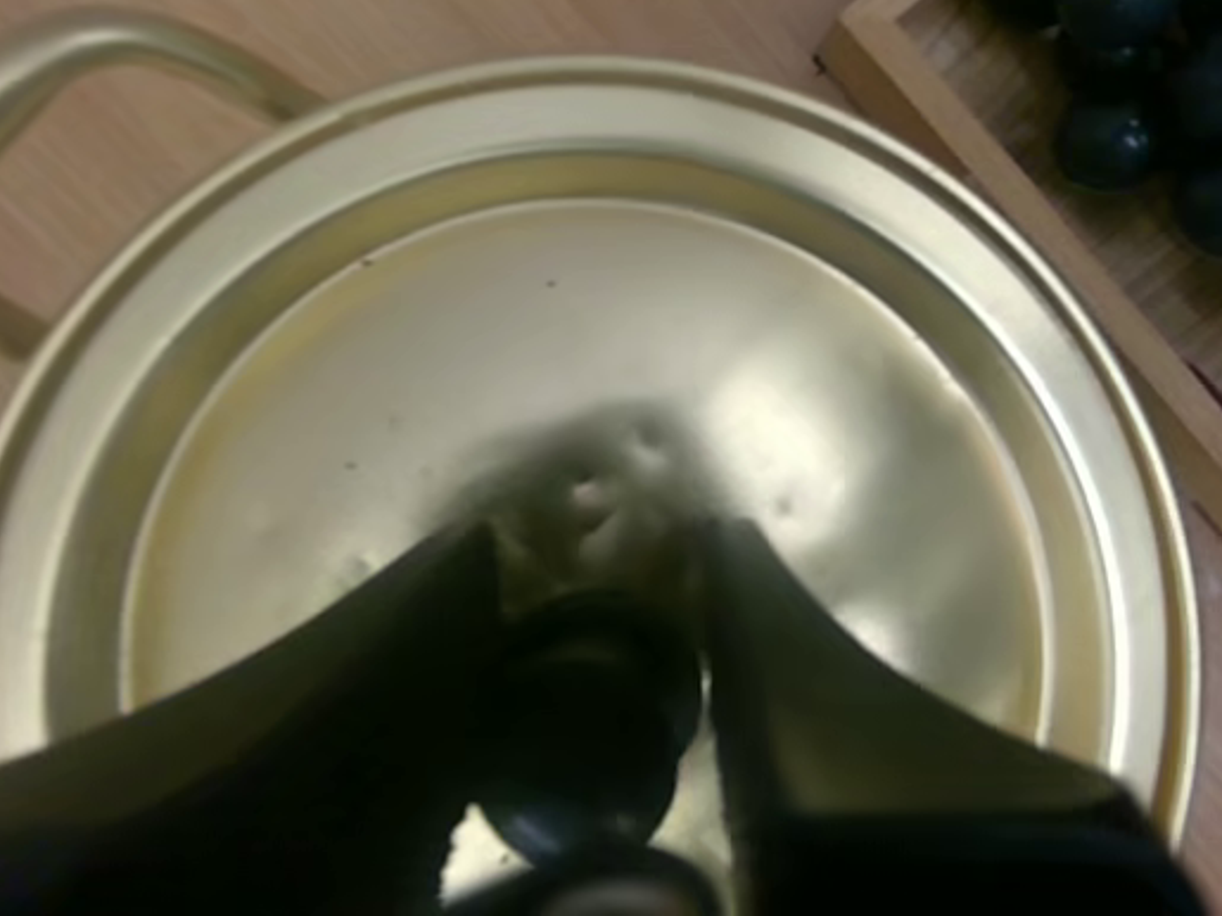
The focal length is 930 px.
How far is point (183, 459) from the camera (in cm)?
12.7
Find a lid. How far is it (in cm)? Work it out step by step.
Position in the image: (601, 304)
Edges: (13, 404), (1160, 461)
Span in pixels = sqrt((1160 - 13)^2 + (461 - 404)^2) = 1148 px
Real span: about 15.5 cm
Distance from the camera = focal length * real span / span in pixels = 930 * 15.5 / 1148 = 12.6 cm
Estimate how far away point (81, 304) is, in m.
0.12
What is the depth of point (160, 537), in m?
0.13
